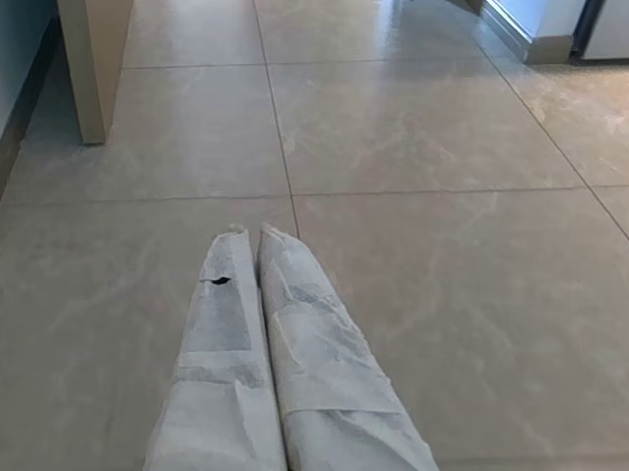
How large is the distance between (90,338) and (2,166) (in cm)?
49.3

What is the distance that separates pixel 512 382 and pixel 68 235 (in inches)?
30.59

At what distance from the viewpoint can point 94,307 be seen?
1006 mm

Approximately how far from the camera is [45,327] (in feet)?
3.148

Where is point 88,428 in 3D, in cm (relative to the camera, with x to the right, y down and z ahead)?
(-30.7, 26.4, 83.0)

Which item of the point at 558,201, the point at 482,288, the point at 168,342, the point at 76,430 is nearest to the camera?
the point at 76,430

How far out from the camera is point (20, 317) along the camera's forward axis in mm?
968

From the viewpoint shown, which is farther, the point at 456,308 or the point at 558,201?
the point at 558,201

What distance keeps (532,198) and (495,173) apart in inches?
3.81

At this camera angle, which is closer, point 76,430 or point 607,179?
point 76,430

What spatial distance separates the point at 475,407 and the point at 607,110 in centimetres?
98.9

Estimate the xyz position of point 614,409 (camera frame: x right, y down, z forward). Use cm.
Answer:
(40.7, 24.3, 95.9)

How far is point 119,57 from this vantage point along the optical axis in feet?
5.480

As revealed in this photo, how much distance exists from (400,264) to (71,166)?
0.698 metres

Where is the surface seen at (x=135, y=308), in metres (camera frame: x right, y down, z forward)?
(-0.289, 0.118, 1.012)

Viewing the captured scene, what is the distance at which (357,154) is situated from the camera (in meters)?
1.428

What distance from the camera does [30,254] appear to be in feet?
3.567

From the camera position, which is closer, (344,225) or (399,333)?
(399,333)

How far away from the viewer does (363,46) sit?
6.153 ft

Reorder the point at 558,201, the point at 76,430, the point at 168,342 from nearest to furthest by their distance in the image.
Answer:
1. the point at 76,430
2. the point at 168,342
3. the point at 558,201

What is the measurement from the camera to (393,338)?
1022mm

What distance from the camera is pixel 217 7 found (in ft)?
6.751

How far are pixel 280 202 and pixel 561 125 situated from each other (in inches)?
27.76
